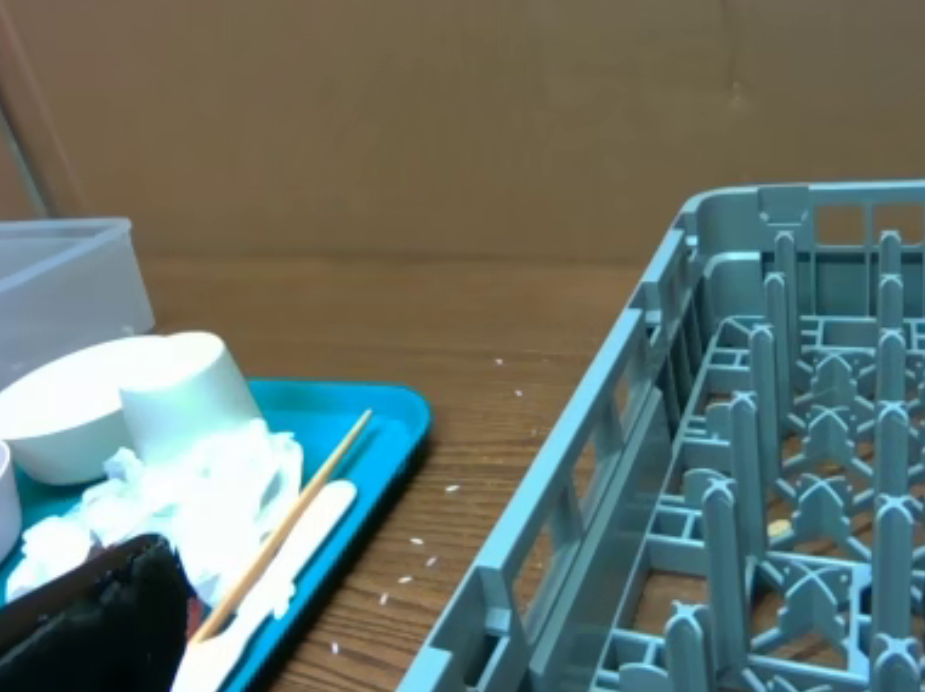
Does aligning the hand with the grey dishwasher rack at column 756, row 248 involve moving right?
(A) Yes (B) No
=> A
Along the tool's pointing axis, how far past the tip is the grey dishwasher rack at column 756, row 248?
(A) 373 millimetres (B) 596 millimetres (C) 234 millimetres
=> A
